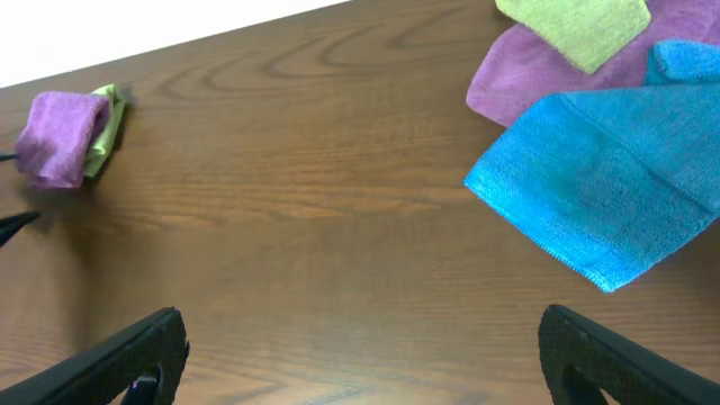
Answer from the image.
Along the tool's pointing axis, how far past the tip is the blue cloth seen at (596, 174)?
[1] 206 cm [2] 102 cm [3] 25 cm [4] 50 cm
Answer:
[3] 25 cm
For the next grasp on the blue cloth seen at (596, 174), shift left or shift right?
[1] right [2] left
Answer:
[1] right
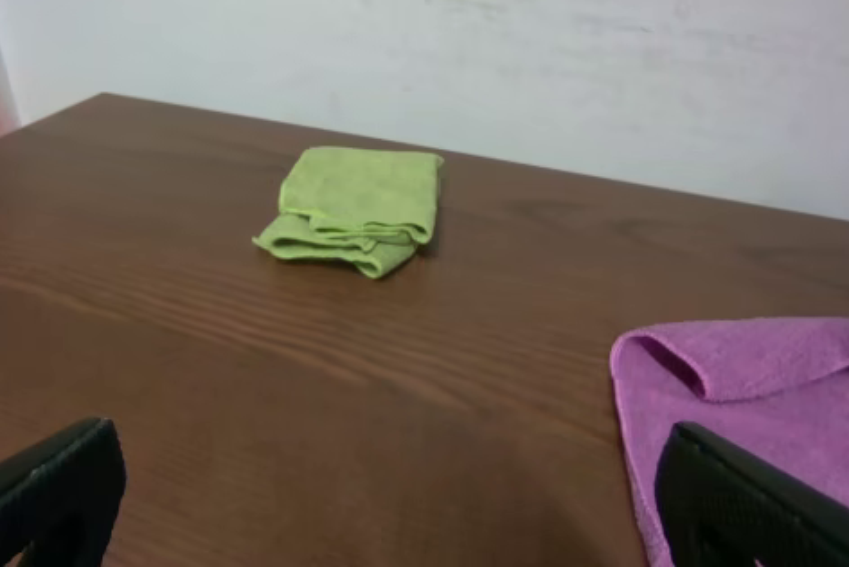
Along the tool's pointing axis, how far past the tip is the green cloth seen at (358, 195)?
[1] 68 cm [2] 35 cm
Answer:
[2] 35 cm
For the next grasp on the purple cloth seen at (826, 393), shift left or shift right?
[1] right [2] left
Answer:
[1] right
